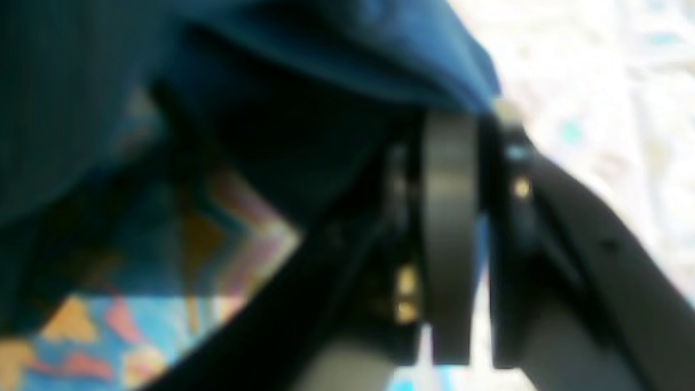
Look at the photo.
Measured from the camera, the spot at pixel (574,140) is 9.3 inches away.
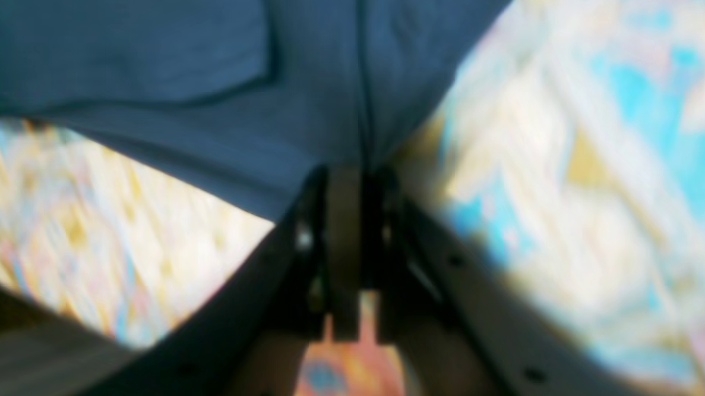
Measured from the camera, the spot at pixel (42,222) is 8.1 inches away.
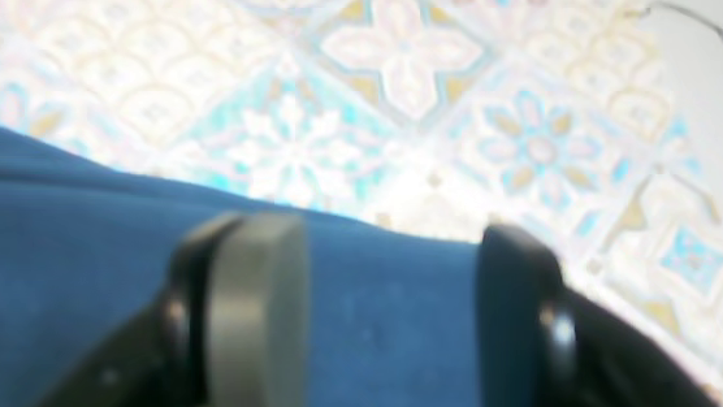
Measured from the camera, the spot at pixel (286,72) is 14.2 inches away.
